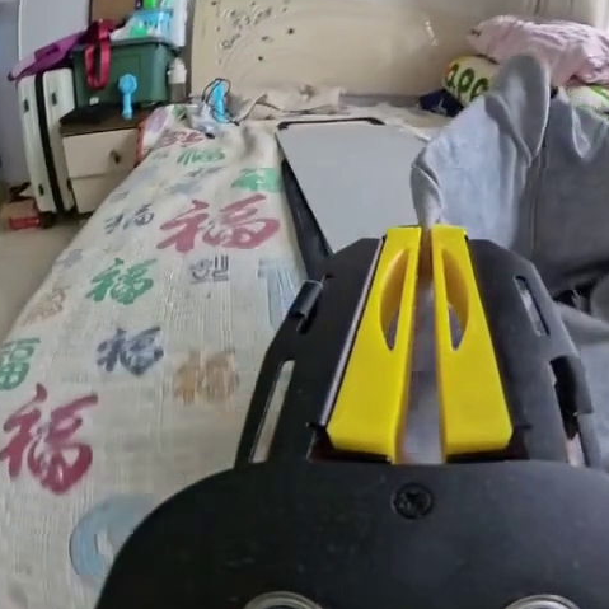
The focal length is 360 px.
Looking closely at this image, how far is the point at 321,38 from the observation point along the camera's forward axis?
177.9 cm

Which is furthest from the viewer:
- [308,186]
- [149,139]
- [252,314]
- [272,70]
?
[272,70]

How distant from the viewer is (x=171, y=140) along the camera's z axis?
1.301 metres

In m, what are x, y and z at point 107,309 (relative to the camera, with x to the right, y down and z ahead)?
(-0.294, 0.020, 0.514)

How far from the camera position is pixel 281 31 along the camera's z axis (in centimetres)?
174.9

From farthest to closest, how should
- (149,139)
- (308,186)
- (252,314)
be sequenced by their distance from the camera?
1. (149,139)
2. (308,186)
3. (252,314)

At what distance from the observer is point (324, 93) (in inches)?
67.36

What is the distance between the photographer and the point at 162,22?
154.9 cm

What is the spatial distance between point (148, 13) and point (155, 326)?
1.966m

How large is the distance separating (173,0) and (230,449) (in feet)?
7.610

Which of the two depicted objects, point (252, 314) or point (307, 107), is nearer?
point (252, 314)

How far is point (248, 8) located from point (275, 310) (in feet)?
6.897

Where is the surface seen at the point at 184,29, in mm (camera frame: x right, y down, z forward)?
(-849, -1526, 1729)

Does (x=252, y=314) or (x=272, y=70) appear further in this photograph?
(x=272, y=70)

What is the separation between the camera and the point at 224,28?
172.6 cm

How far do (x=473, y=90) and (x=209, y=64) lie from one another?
5.076 ft

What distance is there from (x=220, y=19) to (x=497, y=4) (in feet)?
6.295

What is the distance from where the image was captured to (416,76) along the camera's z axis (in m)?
1.915

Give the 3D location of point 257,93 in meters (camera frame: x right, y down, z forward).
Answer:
(-0.298, -1.029, 1.634)

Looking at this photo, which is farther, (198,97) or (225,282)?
(198,97)

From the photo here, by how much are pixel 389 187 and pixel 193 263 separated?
46.0 centimetres

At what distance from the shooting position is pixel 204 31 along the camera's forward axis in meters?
1.725

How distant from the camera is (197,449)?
34.0 cm
